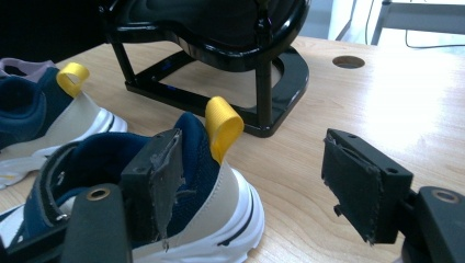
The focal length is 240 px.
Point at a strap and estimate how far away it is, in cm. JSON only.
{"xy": [223, 119], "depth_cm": 12.9}
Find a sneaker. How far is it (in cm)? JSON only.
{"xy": [50, 114], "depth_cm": 22.4}
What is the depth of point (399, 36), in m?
1.68
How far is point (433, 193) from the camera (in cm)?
6.2
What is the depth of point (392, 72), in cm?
35.7
